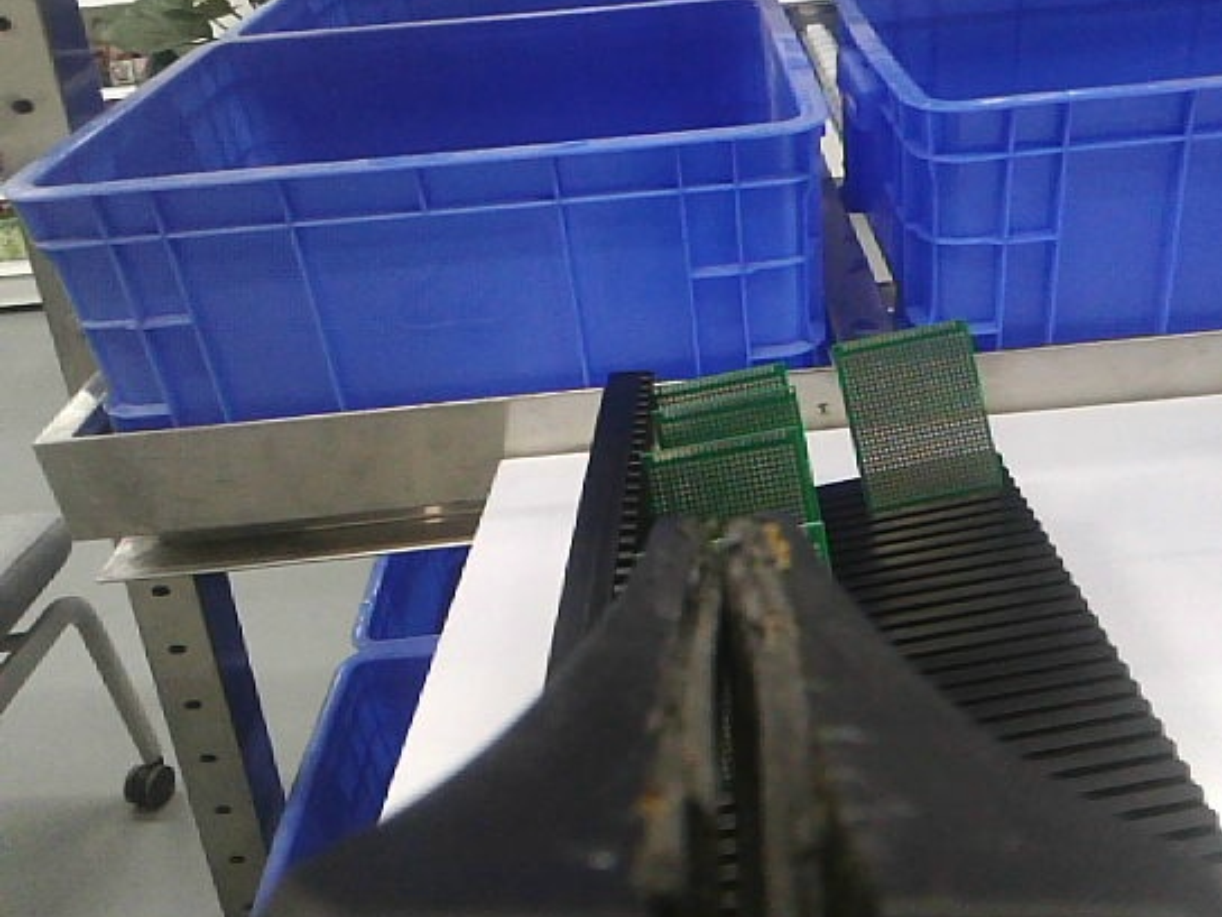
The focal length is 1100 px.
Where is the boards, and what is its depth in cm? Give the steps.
Location: (915, 415)
Edge pixels: (899, 331), (938, 497)
Apparent span = √((938 - 899)² + (497 - 331)²) = 171 px
Actual span ≈ 7.4 cm
Depth = focal length · actual span / apparent span = 1100 · 7.4 / 171 = 47.6 cm
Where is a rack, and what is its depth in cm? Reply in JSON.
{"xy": [1057, 635], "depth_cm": 37.8}
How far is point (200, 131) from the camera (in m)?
0.762
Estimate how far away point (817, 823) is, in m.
0.071
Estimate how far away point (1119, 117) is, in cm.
56.4
